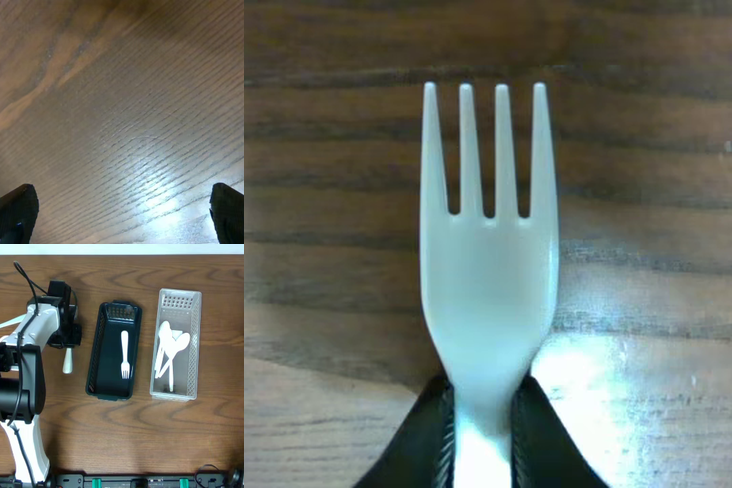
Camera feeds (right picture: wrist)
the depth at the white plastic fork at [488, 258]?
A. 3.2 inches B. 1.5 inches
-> A
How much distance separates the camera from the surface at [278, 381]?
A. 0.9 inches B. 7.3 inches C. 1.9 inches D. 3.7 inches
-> D
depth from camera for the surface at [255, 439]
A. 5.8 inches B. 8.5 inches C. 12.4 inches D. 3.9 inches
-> D
